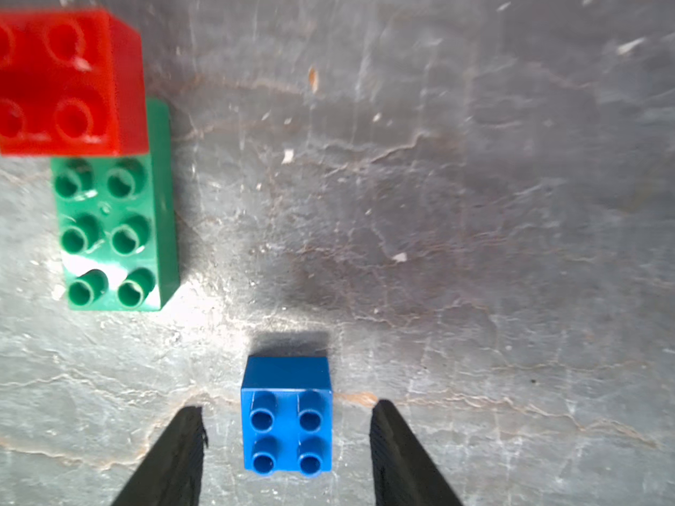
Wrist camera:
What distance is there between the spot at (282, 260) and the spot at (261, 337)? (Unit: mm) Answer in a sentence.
I'd say 30 millimetres.
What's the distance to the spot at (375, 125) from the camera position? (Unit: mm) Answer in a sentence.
It's roughly 125 millimetres from the lens.
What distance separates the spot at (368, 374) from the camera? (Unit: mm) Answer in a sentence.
Its depth is about 148 millimetres.
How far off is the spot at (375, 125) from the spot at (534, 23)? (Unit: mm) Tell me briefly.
57 millimetres or so.
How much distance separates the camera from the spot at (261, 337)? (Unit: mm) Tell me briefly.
140 millimetres, roughly.
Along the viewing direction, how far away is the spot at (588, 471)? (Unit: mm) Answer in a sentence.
That's 169 millimetres.
